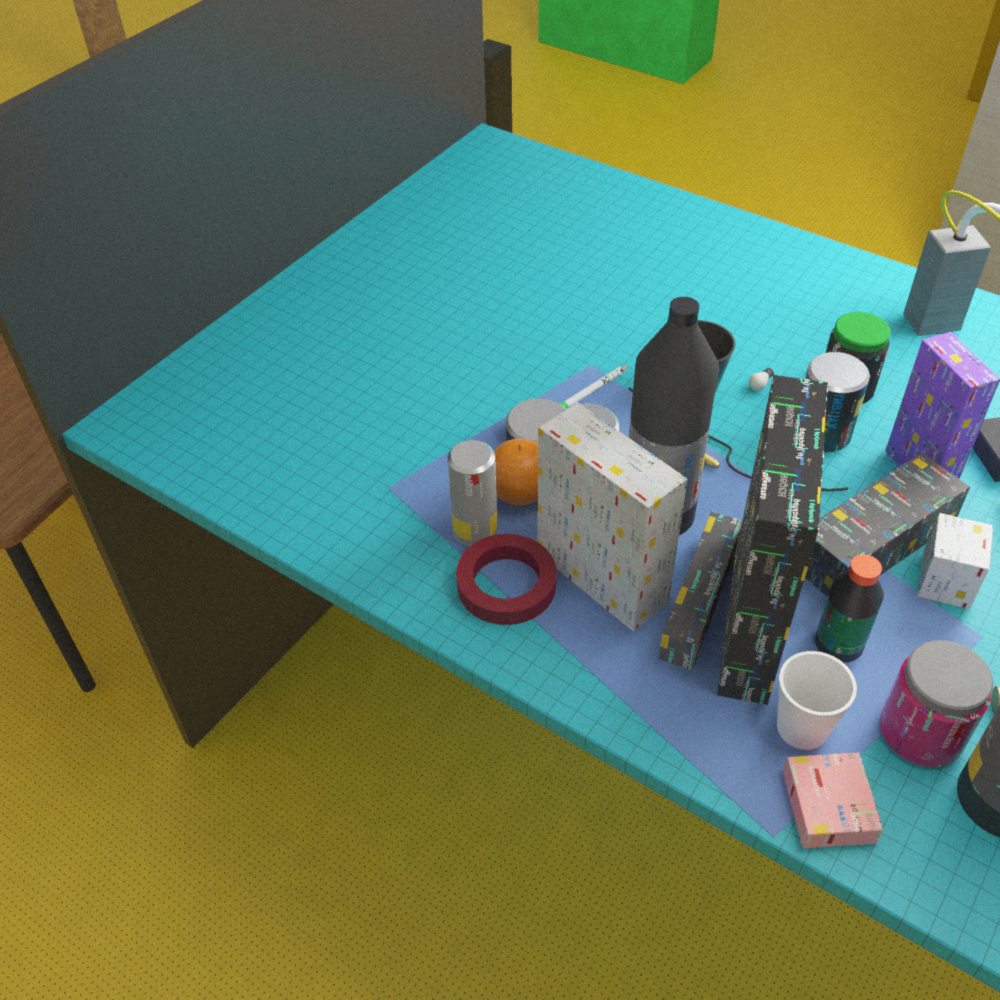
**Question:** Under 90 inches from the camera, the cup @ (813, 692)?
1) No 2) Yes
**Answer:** 2

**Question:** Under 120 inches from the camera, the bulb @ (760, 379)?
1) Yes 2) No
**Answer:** 1

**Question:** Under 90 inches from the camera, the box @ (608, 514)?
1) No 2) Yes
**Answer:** 2

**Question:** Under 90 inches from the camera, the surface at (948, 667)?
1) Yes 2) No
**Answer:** 1

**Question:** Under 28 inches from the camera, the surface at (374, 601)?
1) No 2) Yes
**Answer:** 1

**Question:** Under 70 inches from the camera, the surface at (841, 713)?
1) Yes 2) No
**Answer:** 1

